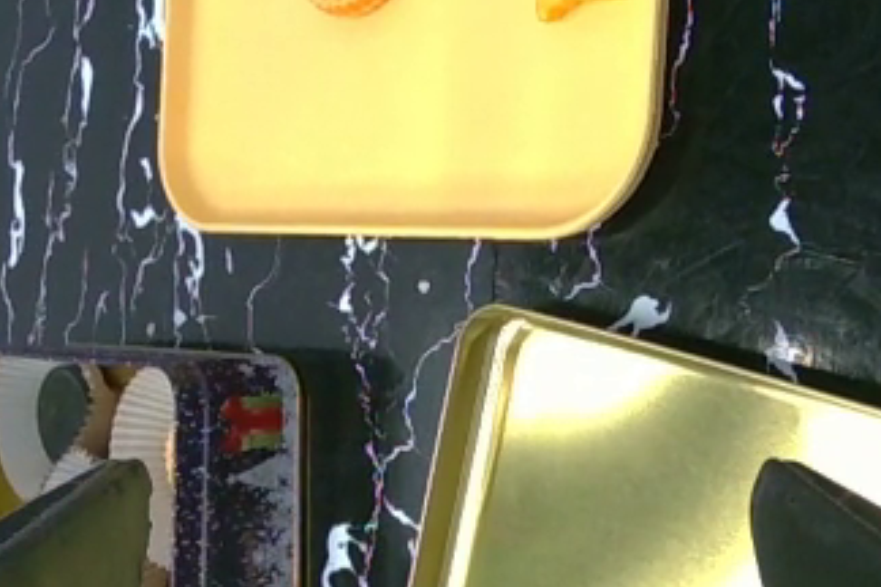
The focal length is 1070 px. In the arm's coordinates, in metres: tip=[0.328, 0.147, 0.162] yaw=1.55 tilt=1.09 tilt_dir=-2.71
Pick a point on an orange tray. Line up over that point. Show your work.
Orange tray: at (433, 115)
Where the gripper would land: (840, 441)
Gap right in the picture ≈ -0.128 m
Gap up in the picture ≈ 0.102 m
Picture right, in the arm's axes = (cos(yaw), sin(yaw)) = (cos(1.55), sin(1.55)) = (0.021, 1.000)
Picture up, in the arm's axes = (-sin(yaw), cos(yaw)) = (-1.000, 0.021)
Move = gap right · picture right + gap up · picture up = -0.128 · (0.021, 1.000) + 0.102 · (-1.000, 0.021) = (-0.105, -0.126) m
Goal = tip + move = (0.328, 0.147) + (-0.105, -0.126) = (0.223, 0.021) m
Length of the move = √((-0.105)² + (-0.126)²) = 0.164 m
Lined up before moving (within 0.02 m)? 0.164 ≥ 0.02, so no
